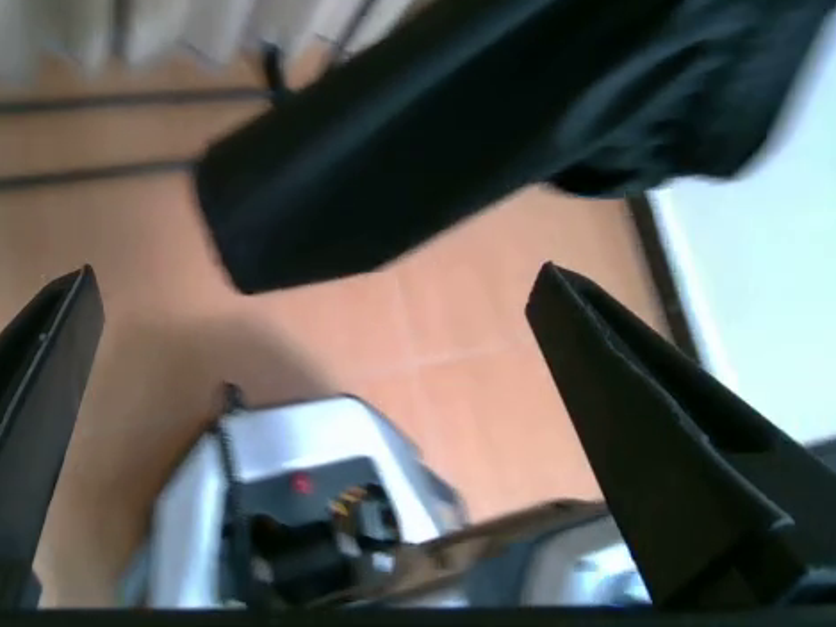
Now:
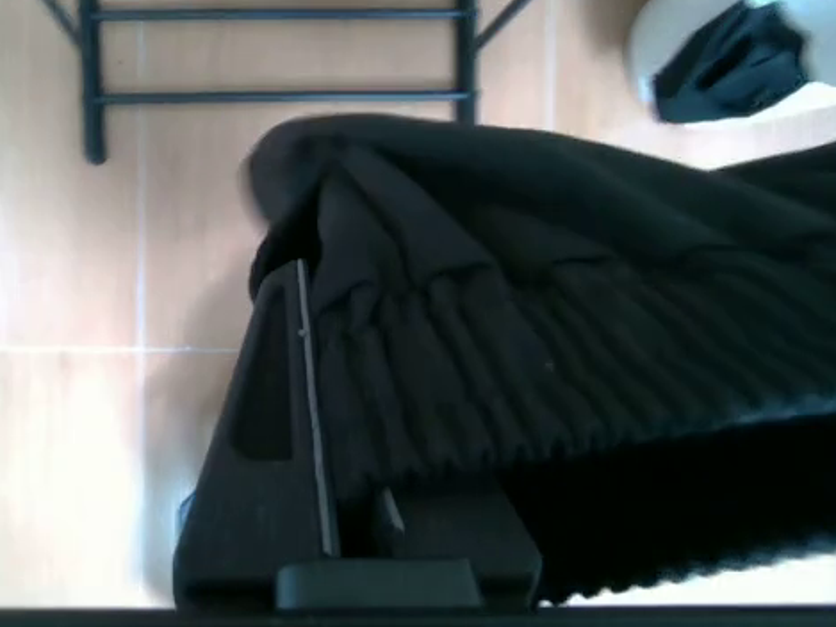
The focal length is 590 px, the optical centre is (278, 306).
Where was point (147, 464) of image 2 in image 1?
[56, 574]
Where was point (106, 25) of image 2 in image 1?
out of view
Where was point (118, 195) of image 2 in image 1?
out of view
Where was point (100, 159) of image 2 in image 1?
out of view
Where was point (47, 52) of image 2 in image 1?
out of view
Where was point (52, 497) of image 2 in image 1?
out of view
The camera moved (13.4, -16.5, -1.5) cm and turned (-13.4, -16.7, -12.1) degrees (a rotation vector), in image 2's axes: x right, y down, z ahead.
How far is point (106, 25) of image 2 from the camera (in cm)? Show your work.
Match in image 1: out of view, so can't triangulate
Estimated depth ~ 115.4 cm
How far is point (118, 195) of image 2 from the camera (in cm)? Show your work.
Match in image 1: out of view, so can't triangulate
Estimated depth ~ 116.6 cm
